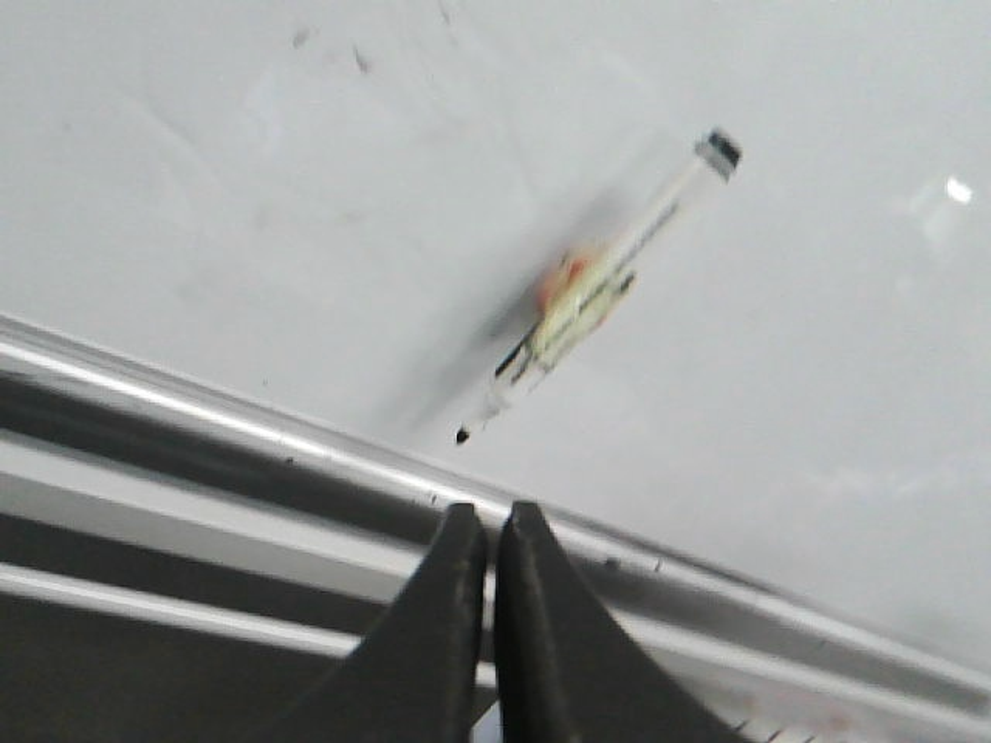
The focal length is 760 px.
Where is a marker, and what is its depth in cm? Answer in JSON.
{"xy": [579, 293], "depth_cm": 25.5}
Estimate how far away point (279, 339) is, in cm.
25.8
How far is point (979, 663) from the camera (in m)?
0.554
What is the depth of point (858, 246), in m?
0.299
